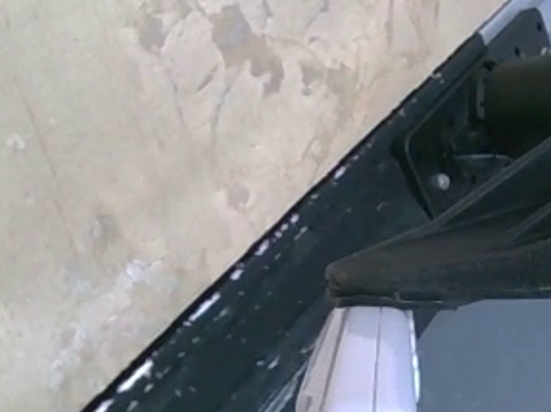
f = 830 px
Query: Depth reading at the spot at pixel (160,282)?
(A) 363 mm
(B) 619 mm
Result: A
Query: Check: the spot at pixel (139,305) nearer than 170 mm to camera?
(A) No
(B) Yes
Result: A
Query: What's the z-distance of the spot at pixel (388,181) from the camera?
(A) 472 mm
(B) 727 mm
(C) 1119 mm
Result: A
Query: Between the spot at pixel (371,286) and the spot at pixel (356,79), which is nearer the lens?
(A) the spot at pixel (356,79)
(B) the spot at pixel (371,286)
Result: B
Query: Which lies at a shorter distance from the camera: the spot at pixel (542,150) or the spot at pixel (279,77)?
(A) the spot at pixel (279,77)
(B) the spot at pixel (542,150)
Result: B
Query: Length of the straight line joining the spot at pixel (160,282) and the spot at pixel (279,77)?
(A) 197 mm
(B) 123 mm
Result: B
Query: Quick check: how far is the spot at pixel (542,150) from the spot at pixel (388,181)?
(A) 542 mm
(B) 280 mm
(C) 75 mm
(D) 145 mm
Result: B
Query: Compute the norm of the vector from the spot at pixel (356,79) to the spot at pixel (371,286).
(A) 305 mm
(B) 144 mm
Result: A
